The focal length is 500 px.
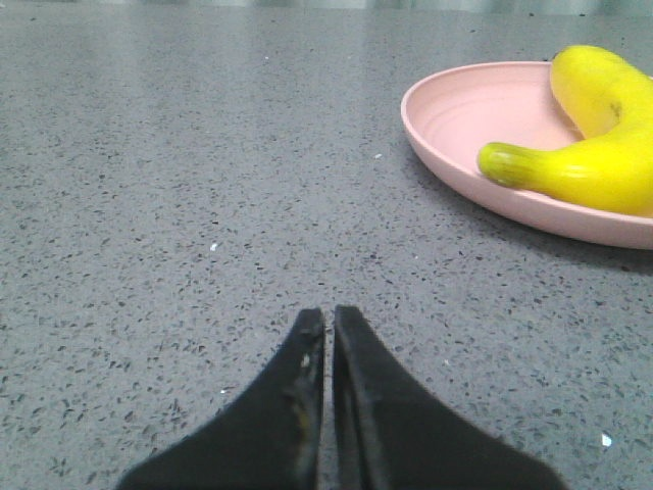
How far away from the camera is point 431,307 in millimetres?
188

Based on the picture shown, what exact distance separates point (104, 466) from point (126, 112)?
24.7 cm

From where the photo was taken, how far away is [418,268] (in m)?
0.206

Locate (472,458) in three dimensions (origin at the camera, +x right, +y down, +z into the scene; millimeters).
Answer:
(16, 26, 56)

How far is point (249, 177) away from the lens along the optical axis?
0.264 meters

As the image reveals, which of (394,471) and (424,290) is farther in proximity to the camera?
(424,290)

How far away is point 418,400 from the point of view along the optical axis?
0.073m

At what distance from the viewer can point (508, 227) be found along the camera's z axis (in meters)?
0.231

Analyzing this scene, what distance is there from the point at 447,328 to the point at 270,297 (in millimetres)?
66

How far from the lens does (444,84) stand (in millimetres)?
320

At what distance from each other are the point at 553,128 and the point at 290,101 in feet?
0.568

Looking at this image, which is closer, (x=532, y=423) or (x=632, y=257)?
(x=532, y=423)

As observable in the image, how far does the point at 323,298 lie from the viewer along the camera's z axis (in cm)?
19.0

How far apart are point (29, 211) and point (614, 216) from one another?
247mm

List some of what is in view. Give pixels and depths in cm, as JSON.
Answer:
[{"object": "banana", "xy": [586, 163], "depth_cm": 20.1}, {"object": "plate", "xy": [459, 123], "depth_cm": 31.3}]

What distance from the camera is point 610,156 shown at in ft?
0.665

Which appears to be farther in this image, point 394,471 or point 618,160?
point 618,160

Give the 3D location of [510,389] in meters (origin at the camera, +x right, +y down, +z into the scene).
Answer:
(0.058, 0.052, 0.159)
